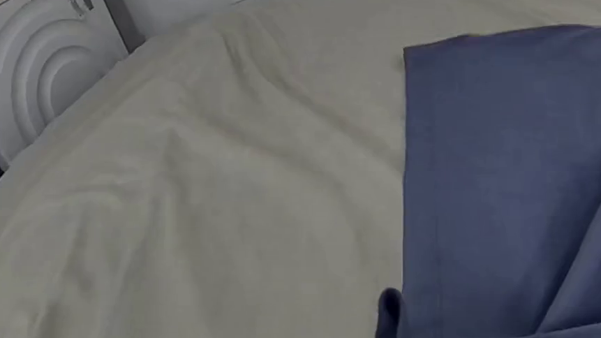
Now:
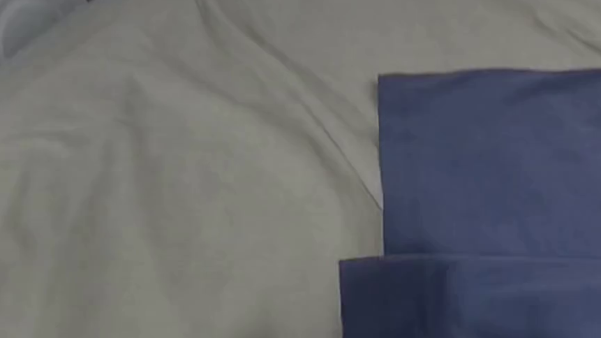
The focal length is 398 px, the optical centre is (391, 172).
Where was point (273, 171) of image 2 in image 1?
[301, 211]
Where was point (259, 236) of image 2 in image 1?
[289, 272]
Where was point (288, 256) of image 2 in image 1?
[315, 289]
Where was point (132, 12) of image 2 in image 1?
[170, 65]
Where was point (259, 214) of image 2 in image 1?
[289, 252]
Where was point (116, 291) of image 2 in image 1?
[167, 327]
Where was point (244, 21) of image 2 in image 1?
[273, 66]
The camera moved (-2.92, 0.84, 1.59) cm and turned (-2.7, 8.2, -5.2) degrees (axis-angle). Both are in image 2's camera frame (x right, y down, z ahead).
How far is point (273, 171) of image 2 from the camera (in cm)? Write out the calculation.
In image 1: (301, 211)
Lens distortion: small
With the camera's turn undone = (301, 211) rotated by (2.7, -8.2, 5.2) degrees = (237, 182)
Parallax in x = 237 − 273 = -36 px
Pixels from centre = 237 − 391 = -154 px
Depth = (focal length × move right − pixels from centre × move ahead) ÷ parallax = (398 × (-2.92) − (-154) × 1.59) ÷ (-36) = (-1162.16 − (-244.86)) ÷ (-36) = -917.3 ÷ (-36) = 25.5 cm
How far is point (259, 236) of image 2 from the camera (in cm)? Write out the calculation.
In image 1: (289, 272)
Lens distortion: small
With the camera's turn undone = (289, 272) rotated by (2.7, -8.2, 5.2) degrees = (219, 244)
Parallax in x = 219 − 259 = -40 px
Pixels from centre = 219 − 391 = -172 px
Depth = (focal length × move right − pixels from centre × move ahead) ÷ parallax = (398 × (-2.92) − (-172) × 1.59) ÷ (-40) = (-1162.16 − (-273.48)) ÷ (-40) = -888.68 ÷ (-40) = 22.2 cm
